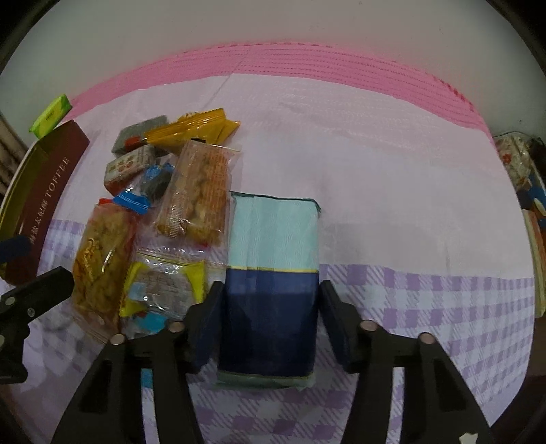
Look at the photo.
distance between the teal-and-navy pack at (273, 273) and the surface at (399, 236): 10 centimeters
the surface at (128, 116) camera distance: 22 centimeters
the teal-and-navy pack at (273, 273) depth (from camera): 11 centimeters
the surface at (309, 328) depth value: 10 centimeters
